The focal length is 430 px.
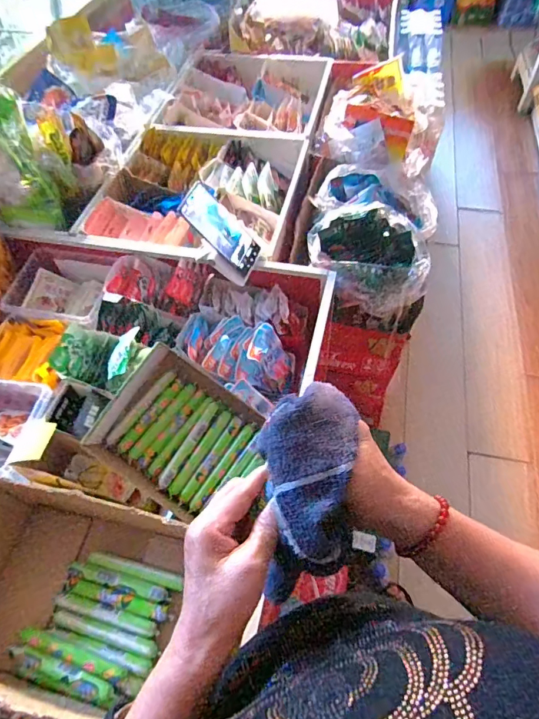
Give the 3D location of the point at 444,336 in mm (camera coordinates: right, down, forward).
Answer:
(675, -88, 1671)

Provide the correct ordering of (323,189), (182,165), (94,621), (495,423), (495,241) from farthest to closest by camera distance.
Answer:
(495,241)
(495,423)
(182,165)
(323,189)
(94,621)

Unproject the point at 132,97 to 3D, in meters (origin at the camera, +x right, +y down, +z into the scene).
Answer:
(-0.355, -0.679, 1.116)

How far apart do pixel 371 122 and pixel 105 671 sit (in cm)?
113.3

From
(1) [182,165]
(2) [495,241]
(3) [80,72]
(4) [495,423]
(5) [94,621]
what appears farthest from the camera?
(2) [495,241]

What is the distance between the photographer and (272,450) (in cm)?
30.0

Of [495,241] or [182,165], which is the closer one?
[182,165]

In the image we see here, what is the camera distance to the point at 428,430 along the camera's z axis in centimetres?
144.0

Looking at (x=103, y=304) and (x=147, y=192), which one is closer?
(x=103, y=304)

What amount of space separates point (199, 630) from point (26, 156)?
3.079 ft

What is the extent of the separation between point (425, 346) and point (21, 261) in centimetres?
131.3

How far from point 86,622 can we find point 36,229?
73.7cm

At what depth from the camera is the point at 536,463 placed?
141.1cm

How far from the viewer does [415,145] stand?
46.56 inches

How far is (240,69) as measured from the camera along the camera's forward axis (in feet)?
4.46

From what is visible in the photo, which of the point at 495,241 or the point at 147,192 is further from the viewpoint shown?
the point at 495,241

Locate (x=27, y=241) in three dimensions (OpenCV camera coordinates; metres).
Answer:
(-0.500, -0.245, 0.894)

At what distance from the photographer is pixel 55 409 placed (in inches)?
27.90

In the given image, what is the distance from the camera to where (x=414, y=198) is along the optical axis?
1.00 metres

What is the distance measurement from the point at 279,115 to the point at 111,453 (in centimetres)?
100.3

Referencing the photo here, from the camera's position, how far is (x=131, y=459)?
666 mm

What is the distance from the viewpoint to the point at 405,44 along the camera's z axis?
70.15 inches

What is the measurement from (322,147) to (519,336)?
1.12 metres
